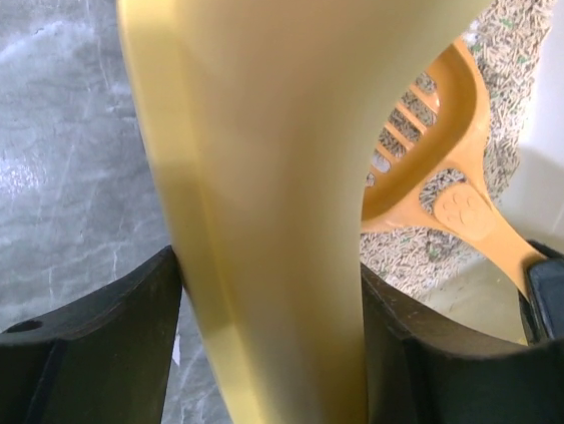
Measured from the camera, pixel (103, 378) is eight centimetres away.
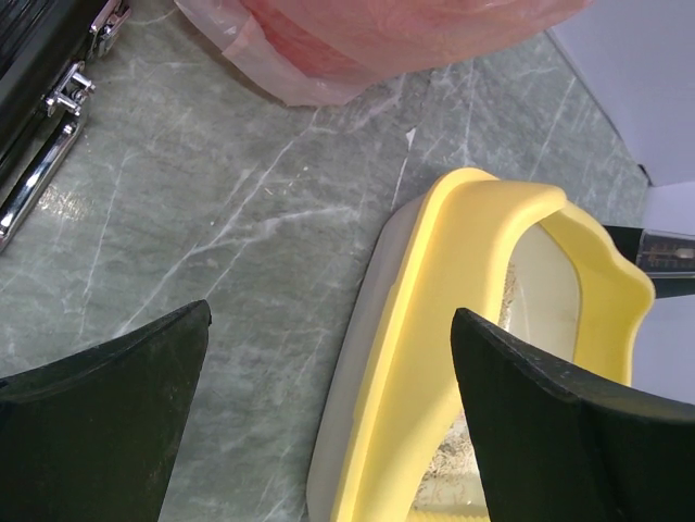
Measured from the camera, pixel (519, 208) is thirty centimetres away.
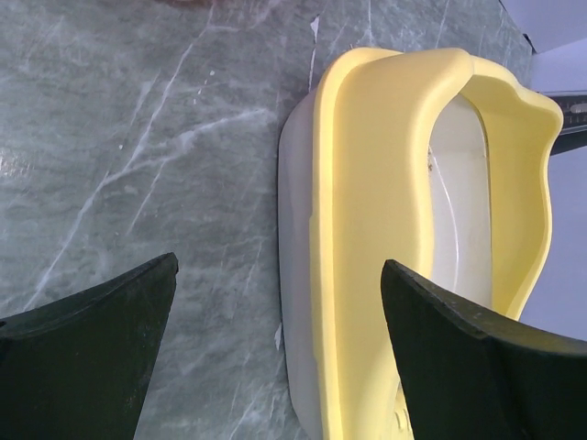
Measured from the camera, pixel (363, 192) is twenty-three centimetres away.
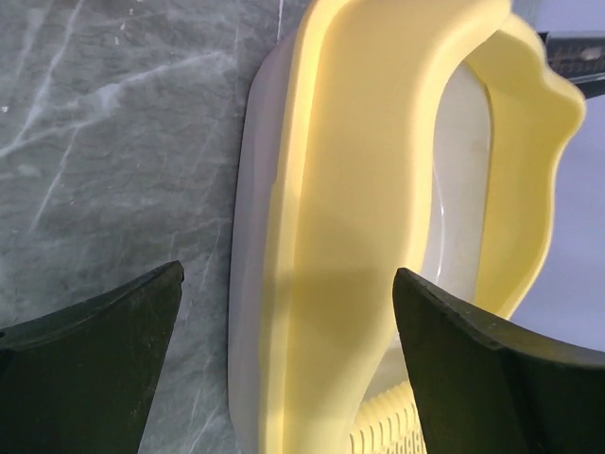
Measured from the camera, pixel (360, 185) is seventeen centimetres away.
